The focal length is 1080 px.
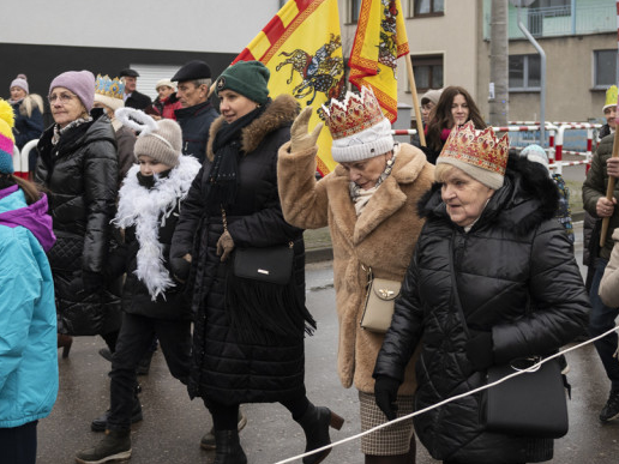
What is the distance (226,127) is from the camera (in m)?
5.39

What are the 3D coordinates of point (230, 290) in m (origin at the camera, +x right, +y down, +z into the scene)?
(-0.38, 0.29, 5.25)

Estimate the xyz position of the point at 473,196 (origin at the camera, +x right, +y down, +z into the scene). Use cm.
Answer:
(59, -13, 391)

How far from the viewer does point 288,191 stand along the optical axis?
4.99m

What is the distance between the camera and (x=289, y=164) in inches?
194

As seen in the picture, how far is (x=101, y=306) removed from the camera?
6810mm

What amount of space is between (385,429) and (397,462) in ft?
0.49

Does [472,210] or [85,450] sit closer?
[472,210]

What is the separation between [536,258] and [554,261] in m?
0.06

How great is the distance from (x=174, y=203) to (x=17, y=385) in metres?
2.43

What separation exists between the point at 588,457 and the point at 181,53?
61.6 ft

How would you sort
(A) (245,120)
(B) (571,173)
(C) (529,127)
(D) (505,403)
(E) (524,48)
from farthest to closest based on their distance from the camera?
(E) (524,48)
(B) (571,173)
(C) (529,127)
(A) (245,120)
(D) (505,403)

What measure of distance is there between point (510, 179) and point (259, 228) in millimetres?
1576

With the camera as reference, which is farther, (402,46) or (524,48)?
(524,48)

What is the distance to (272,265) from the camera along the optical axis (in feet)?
17.0

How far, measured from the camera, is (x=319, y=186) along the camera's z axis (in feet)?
16.0

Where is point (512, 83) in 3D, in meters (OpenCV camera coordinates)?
(8.13, -5.94, 43.34)

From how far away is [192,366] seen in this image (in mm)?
5330

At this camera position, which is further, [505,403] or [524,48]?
[524,48]

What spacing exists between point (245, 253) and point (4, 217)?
1589mm

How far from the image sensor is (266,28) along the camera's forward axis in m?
6.37

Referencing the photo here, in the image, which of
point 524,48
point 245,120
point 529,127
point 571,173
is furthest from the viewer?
point 524,48

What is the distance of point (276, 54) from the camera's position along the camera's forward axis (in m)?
6.30
